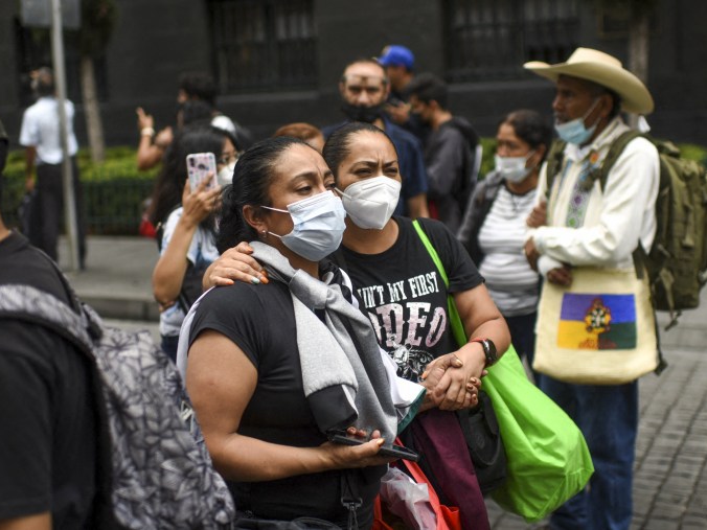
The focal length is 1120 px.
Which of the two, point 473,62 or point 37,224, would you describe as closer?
point 37,224

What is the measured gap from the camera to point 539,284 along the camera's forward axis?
519 centimetres

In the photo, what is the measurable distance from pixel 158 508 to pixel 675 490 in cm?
401

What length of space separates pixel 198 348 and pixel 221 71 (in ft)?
52.9

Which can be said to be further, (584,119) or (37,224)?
(37,224)

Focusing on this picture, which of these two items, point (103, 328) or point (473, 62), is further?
point (473, 62)

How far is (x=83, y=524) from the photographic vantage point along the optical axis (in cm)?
203

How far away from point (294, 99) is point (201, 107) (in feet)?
32.9

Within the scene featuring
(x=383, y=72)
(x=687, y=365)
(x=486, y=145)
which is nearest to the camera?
(x=383, y=72)

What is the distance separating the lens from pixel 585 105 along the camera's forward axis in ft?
14.8

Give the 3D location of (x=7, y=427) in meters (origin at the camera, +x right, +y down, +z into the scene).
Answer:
(-0.57, 0.27, 1.84)

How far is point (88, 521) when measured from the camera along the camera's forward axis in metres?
2.06

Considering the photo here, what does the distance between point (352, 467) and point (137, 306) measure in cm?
806

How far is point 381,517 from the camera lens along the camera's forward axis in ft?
10.1

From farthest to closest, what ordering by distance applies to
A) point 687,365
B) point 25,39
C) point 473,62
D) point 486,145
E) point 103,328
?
point 25,39
point 473,62
point 486,145
point 687,365
point 103,328

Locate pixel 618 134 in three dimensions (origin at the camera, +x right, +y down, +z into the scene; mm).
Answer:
(1060, -523, 4459)

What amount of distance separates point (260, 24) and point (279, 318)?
51.6 feet

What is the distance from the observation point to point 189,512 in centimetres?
207

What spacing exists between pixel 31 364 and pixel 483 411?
5.88ft

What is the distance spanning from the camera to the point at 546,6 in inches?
616

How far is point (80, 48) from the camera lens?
631 inches

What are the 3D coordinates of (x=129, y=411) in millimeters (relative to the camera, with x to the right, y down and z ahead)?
(-407, 266, 2026)

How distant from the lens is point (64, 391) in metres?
1.93
